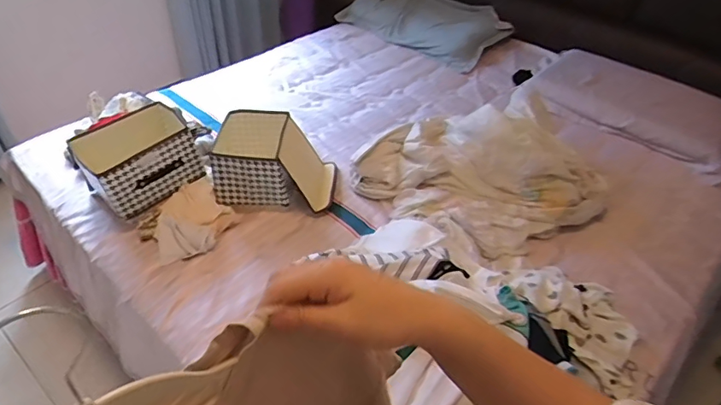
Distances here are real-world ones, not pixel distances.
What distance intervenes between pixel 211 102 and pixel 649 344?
170.2 cm

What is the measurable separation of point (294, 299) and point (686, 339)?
4.163 feet

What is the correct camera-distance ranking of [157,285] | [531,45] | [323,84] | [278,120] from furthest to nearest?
[531,45]
[323,84]
[278,120]
[157,285]

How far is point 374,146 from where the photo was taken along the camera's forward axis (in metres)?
1.434

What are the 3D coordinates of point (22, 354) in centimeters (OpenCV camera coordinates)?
(-106.3, 47.7, 154.5)

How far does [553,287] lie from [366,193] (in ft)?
1.859

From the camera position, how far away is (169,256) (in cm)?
125.4

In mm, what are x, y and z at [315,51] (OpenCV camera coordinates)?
(-203, -683, 2225)

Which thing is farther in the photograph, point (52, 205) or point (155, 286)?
point (52, 205)

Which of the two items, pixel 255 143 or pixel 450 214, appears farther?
pixel 255 143

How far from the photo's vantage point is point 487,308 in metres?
0.961

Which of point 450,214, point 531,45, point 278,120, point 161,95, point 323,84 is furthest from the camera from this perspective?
point 531,45

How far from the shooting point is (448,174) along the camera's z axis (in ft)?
4.582

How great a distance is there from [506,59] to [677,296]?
4.552 feet

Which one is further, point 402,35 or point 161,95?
point 402,35

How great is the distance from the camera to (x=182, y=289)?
1.179 m

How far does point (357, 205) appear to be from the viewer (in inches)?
56.53

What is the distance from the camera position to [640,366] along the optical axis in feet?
3.664

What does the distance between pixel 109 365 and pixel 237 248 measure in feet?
2.179

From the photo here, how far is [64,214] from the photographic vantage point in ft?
4.490

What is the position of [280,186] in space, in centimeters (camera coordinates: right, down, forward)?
(-21.6, -4.3, 132.6)

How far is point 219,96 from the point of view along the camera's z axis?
6.618 ft

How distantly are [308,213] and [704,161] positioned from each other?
4.420ft
